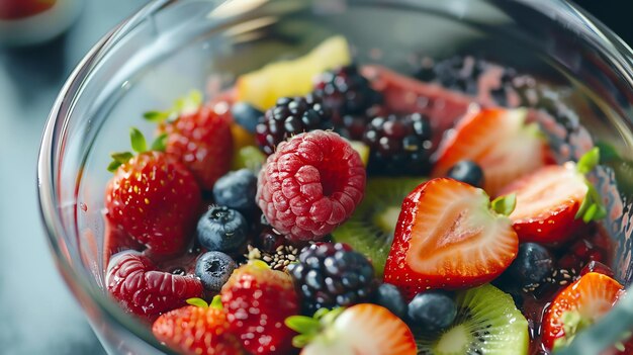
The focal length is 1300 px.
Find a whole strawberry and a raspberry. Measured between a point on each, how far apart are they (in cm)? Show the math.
Whole strawberry: pixel (152, 197), depth ≈ 34.1 cm
Raspberry: pixel (310, 185), depth ≈ 32.3 cm
Gap across the image ≈ 4.2 cm
Depth gap = 34.1 - 32.3 = 1.8 cm
Total distance = √(gap across the image² + depth gap²) = √(4.2² + 1.8²) = 4.6 cm
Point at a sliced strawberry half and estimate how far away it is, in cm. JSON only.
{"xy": [449, 239], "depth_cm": 32.8}
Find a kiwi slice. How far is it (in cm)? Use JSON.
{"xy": [376, 218], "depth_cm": 35.0}
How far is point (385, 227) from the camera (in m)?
0.348
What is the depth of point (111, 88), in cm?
36.6
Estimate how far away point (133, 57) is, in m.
0.374
